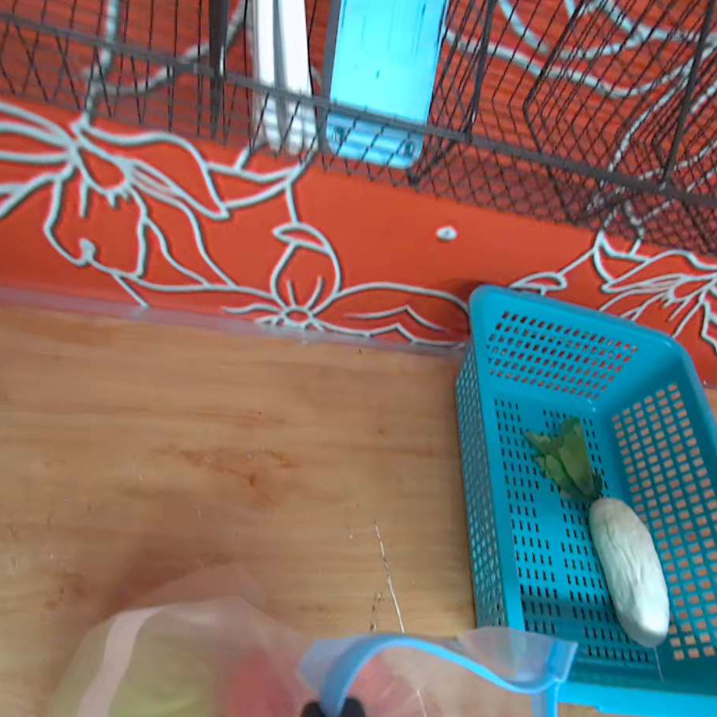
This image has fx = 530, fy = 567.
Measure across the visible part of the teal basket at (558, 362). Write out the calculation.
Physical span ≈ 36.1 cm
Edge pixels: (611, 316), (647, 715)
Span in the image = √((647 - 611)² + (715 - 316)²) = 401 px
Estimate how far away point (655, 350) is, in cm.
57.3
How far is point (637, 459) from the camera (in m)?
0.583
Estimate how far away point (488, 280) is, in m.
0.562
